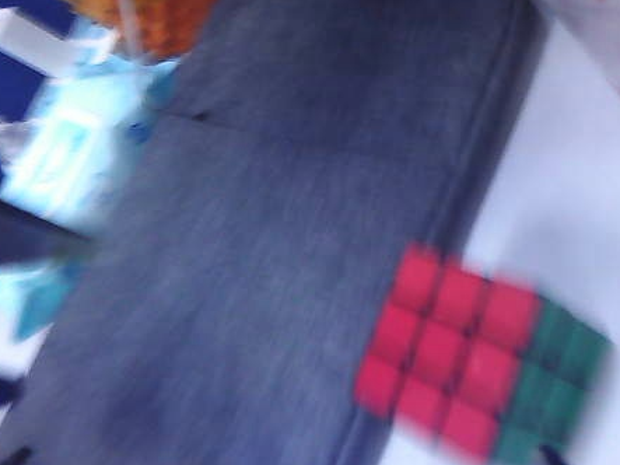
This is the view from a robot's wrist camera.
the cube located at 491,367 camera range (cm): 19
